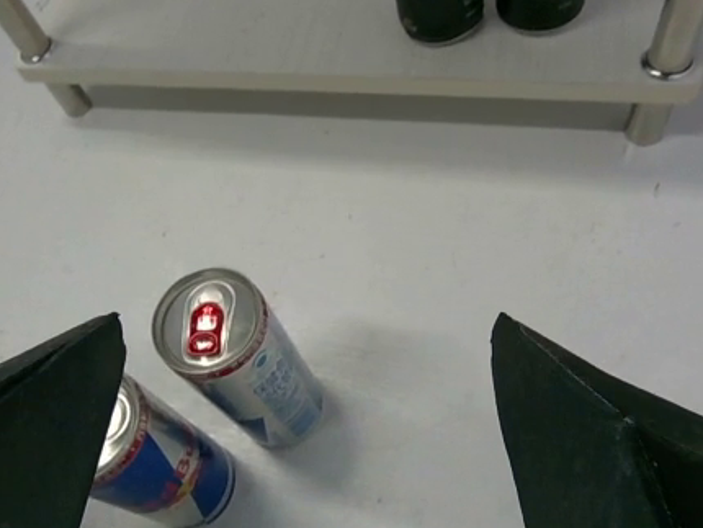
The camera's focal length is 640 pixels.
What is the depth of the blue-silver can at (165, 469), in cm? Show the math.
Actual span ≈ 4.9 cm
Edge pixels: (148, 516), (183, 421)
Span in pixels = sqrt((183 - 148)^2 + (516 - 421)^2) = 101 px
Depth = focal length * actual span / span in pixels = 640 * 4.9 / 101 = 31.0 cm
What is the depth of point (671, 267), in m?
0.391
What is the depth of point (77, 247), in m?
0.487
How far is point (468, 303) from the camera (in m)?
0.406
